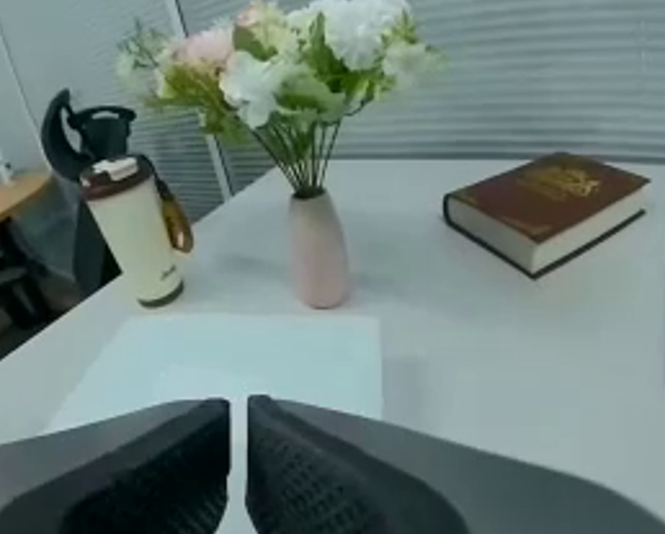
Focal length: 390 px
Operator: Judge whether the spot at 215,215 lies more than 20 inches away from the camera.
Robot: Yes
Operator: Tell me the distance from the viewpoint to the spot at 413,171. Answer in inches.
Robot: 27.9 inches
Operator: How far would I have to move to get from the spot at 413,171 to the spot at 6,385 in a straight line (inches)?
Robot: 28.1 inches
